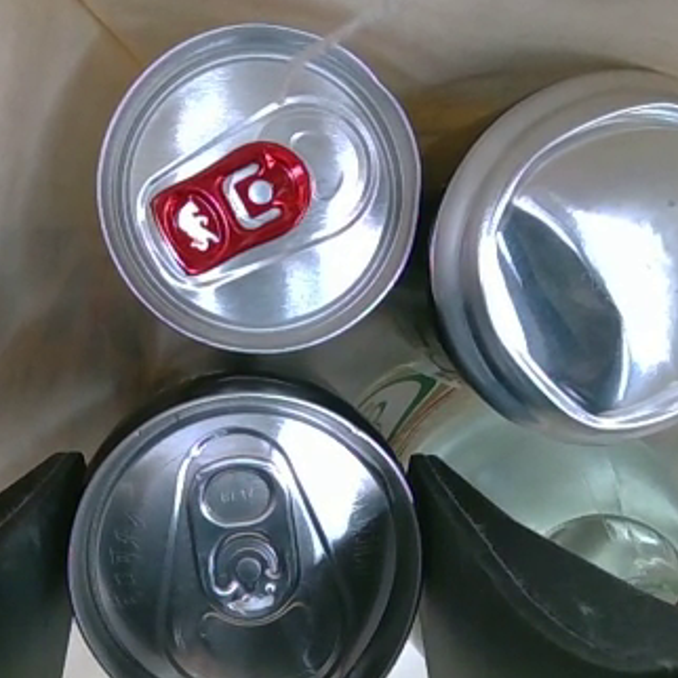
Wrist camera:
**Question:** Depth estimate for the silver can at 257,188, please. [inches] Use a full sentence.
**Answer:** The distance from the camera to the silver can at 257,188 is 5.1 inches.

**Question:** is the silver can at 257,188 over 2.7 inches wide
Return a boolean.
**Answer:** False

